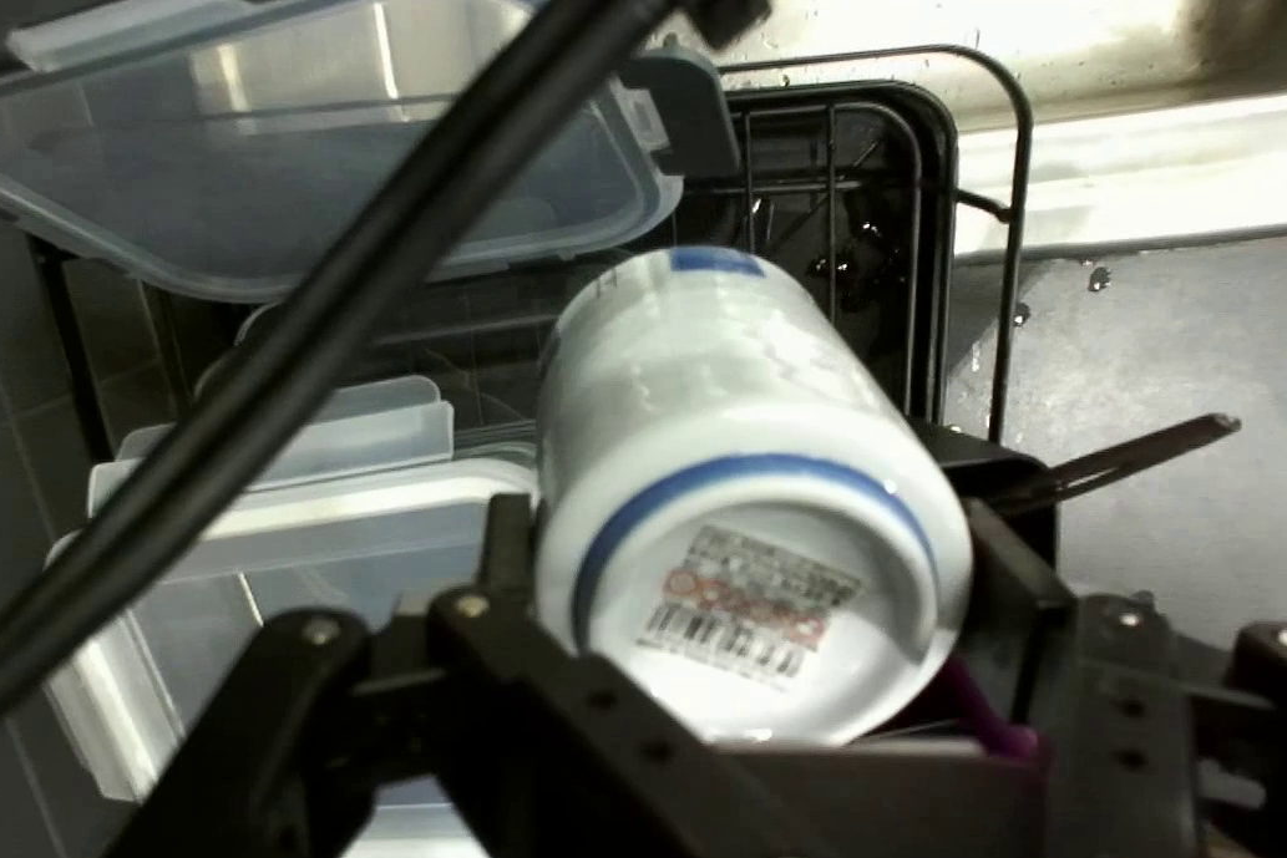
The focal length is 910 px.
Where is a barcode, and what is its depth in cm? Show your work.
Pixel: (705, 633)
Edge pixels: (653, 614), (798, 670)
Span in pixels = √((798 − 653)² + (670 − 614)²) = 155 px
Physical span ≈ 2.6 cm
Distance = focal length × physical span / span in pixels = 910 × 2.6 / 155 = 15.3 cm
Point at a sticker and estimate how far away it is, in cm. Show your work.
Pixel: (750, 599)
Edge pixels: (666, 581), (824, 635)
Span in pixels = √((824 − 666)² + (635 − 581)²) = 167 px
Physical span ≈ 2.7 cm
Distance = focal length × physical span / span in pixels = 910 × 2.7 / 167 = 14.7 cm
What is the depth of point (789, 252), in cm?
34.3
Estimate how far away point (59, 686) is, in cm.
31.1
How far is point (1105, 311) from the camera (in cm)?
34.5
